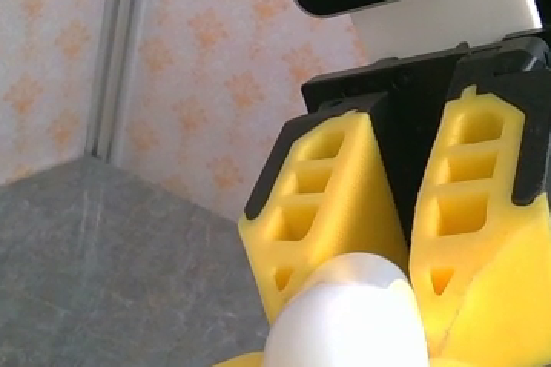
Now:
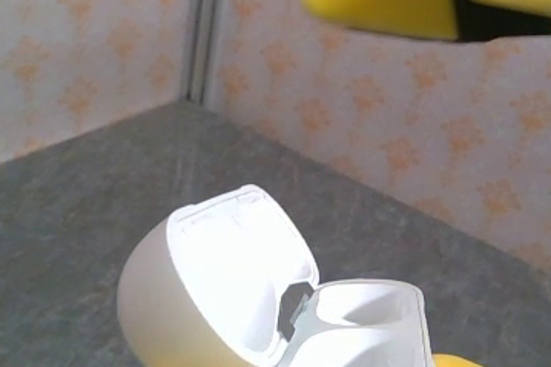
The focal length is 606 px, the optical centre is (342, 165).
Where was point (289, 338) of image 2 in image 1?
moved
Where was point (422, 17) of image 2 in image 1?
moved
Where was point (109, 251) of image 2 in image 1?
[1, 326]
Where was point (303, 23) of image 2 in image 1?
[215, 80]
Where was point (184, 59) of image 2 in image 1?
[91, 113]
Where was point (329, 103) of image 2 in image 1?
[242, 160]
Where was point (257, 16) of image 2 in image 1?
[168, 71]
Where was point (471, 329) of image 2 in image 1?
out of view
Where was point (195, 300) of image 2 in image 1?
moved
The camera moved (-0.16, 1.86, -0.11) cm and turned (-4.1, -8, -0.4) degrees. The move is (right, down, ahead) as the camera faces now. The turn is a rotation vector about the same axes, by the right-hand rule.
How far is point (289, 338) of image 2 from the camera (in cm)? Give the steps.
In image 1: it moved, so can't triangulate
Depth ≈ 7.9 cm
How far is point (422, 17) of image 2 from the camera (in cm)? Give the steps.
In image 1: it moved, so can't triangulate
Depth ≈ 19.4 cm
